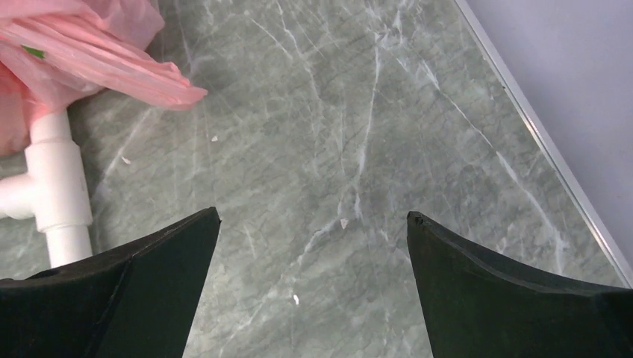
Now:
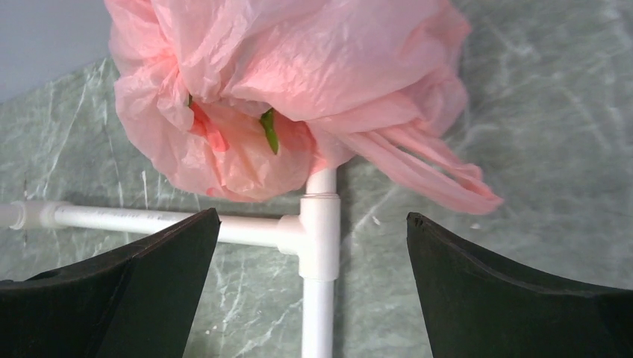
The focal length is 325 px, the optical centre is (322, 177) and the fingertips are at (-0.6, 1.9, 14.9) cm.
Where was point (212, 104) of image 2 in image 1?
out of view
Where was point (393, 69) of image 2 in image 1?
out of view
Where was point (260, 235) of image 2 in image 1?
out of view
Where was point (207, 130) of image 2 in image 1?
out of view
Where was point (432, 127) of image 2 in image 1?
[117, 30]
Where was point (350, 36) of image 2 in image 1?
out of view
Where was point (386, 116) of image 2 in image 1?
[40, 2]
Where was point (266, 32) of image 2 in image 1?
out of view
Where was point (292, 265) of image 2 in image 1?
[40, 236]
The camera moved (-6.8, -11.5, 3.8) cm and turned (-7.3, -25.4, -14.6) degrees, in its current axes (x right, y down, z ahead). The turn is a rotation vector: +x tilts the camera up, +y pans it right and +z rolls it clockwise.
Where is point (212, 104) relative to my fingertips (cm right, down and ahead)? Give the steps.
In image 1: out of view, so can't triangulate
Estimated depth ≈ 20.1 cm
Right of the camera = (x - centre x) × depth / focal length = (212 - 322) × 20.1 / 325 = -6.8 cm
Down from the camera = (y - centre y) × depth / focal length = (104 - 177) × 20.1 / 325 = -4.5 cm
Offset = (right, down, depth) - fingertips = (-6.8, -4.5, 20.1) - (-0.6, 1.9, 14.9) = (-6.2, -6.4, 5.2) cm
Between the fingers? no
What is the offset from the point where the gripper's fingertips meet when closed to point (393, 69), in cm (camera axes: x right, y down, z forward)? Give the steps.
In image 1: out of view, so can't triangulate
Estimated depth ≈ 16.0 cm
Right of the camera = (x - centre x) × depth / focal length = (393 - 322) × 16.0 / 325 = 3.5 cm
Down from the camera = (y - centre y) × depth / focal length = (69 - 177) × 16.0 / 325 = -5.3 cm
Offset = (right, down, depth) - fingertips = (3.5, -5.3, 16.0) - (-0.6, 1.9, 14.9) = (4.1, -7.2, 1.1) cm
Between the fingers? no
